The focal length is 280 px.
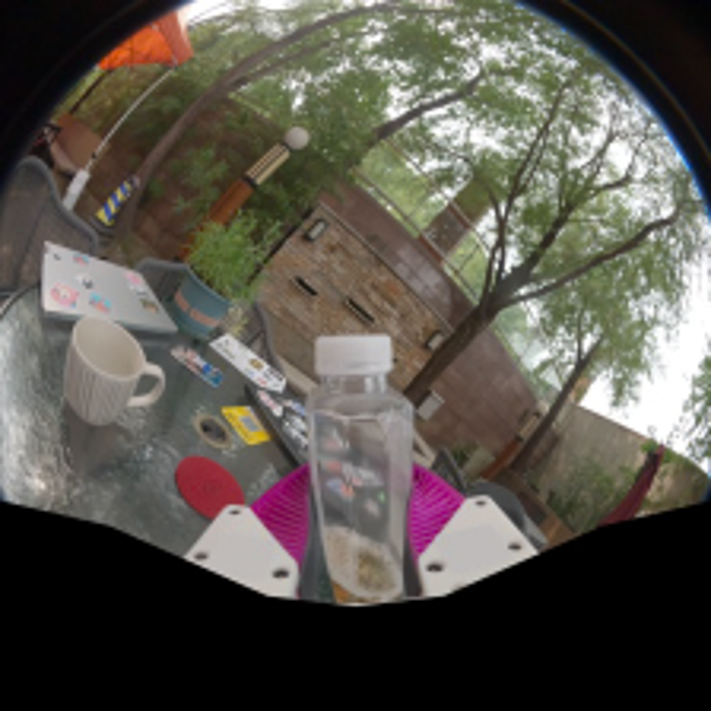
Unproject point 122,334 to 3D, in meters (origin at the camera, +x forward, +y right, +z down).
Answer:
(0.208, -0.245, -0.020)

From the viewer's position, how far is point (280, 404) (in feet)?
1.824

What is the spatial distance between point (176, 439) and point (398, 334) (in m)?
3.442

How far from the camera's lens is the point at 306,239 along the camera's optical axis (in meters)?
2.972

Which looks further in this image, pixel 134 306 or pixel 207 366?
pixel 207 366

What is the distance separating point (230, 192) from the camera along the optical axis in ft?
6.531

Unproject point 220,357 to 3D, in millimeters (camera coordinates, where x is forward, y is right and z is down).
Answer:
(560, -301, 7)

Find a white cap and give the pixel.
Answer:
(357,357)

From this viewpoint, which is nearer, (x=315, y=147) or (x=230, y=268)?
(x=230, y=268)

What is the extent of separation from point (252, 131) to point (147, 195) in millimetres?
1368

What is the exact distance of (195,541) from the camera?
175 millimetres

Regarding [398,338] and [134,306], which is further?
[398,338]

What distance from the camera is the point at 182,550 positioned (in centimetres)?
15.3

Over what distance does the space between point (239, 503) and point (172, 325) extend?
371mm

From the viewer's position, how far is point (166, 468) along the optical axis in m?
0.224

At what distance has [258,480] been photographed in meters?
0.333

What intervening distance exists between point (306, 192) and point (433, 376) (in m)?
2.904

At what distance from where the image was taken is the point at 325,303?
325.3 centimetres
